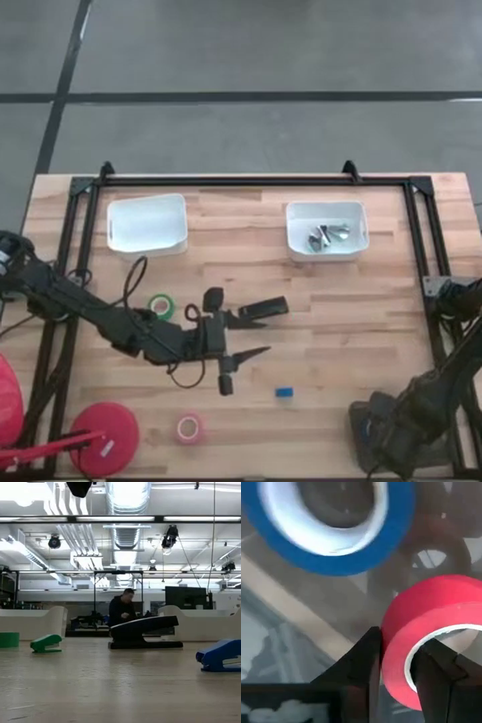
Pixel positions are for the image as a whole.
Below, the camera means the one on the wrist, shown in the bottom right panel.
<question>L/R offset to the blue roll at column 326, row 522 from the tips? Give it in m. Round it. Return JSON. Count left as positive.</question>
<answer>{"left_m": 0.04}</answer>
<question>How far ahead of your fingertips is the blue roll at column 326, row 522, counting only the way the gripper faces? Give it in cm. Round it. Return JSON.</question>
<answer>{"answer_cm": 2}</answer>
